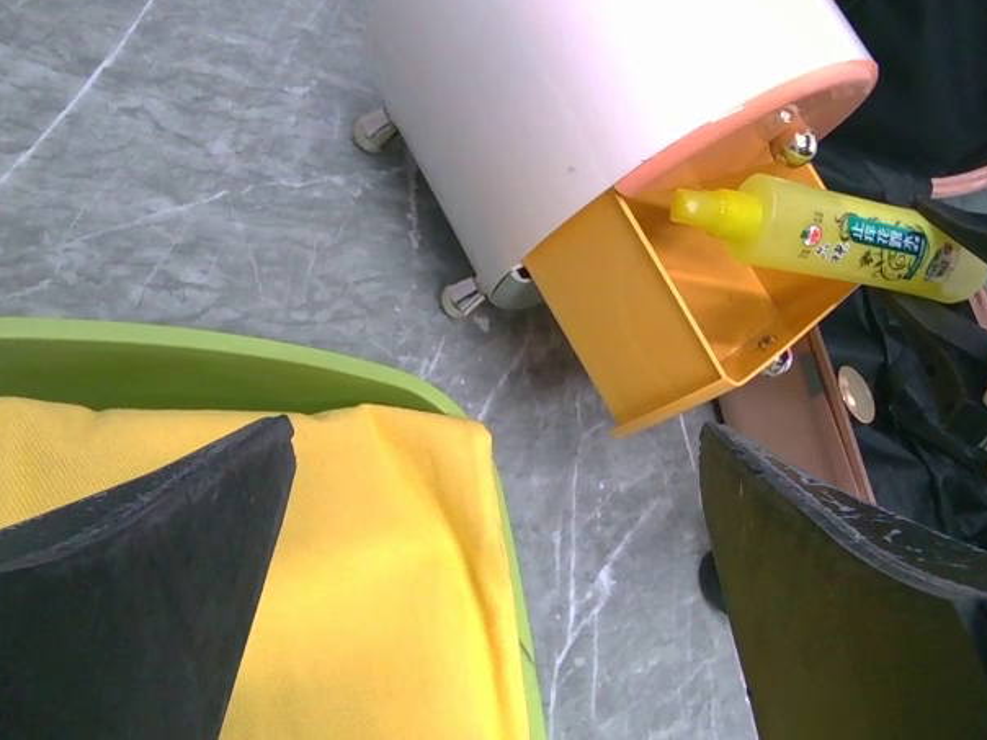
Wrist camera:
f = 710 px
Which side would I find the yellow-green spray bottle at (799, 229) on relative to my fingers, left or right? Should be right.
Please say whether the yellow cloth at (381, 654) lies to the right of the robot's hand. No
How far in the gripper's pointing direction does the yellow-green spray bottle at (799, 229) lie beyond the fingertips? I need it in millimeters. Close to 179 millimeters.
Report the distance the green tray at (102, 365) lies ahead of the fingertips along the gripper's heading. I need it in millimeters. Around 77 millimeters to go.
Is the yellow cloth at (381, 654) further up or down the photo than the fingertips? In the photo, the yellow cloth at (381, 654) appears further down.
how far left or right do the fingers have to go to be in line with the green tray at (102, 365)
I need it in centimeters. 14.9 centimeters to the left, more or less.
